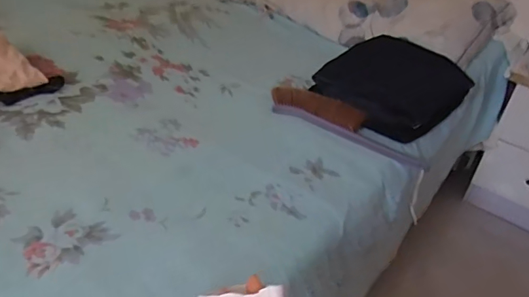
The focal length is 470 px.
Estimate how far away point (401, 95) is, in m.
0.998
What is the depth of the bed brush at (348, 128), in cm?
98.3
